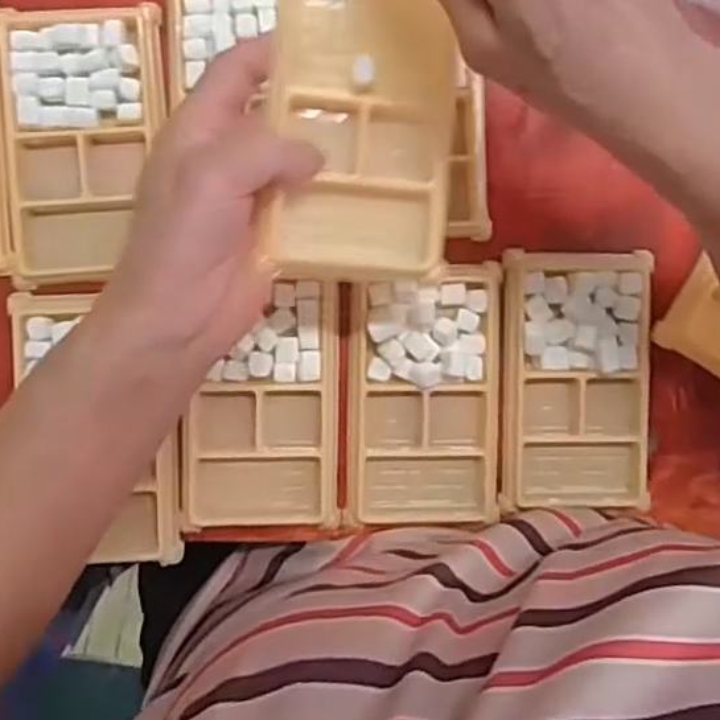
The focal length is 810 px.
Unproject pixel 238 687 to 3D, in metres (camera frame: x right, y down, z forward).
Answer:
(-0.037, 0.100, 0.273)

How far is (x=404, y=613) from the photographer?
303mm

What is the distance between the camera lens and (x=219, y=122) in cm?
31.2

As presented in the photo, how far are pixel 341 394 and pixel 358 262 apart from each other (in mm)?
108

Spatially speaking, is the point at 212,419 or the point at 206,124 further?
the point at 212,419

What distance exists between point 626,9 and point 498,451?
24.9 cm

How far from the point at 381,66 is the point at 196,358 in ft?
0.475

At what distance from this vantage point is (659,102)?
26.7 cm

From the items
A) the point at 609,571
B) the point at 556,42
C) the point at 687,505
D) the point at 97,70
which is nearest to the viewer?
the point at 556,42

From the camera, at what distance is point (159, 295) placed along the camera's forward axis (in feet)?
0.964

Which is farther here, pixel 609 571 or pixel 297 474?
pixel 297 474

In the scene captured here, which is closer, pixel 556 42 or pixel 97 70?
pixel 556 42

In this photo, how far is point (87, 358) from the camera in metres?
0.298

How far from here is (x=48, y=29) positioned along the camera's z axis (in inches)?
15.40

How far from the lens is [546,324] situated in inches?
16.49

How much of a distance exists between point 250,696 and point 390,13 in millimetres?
264

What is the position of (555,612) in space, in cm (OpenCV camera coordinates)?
(6.7, 8.4, 28.6)

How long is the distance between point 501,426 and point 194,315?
0.201 metres

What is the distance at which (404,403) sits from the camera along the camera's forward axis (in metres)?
0.431

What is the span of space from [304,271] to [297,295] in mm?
74

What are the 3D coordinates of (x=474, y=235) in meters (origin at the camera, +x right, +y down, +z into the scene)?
(0.061, -0.067, 0.418)

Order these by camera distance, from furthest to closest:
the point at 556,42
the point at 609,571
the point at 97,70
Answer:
the point at 97,70 → the point at 609,571 → the point at 556,42

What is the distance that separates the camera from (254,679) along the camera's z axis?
273mm
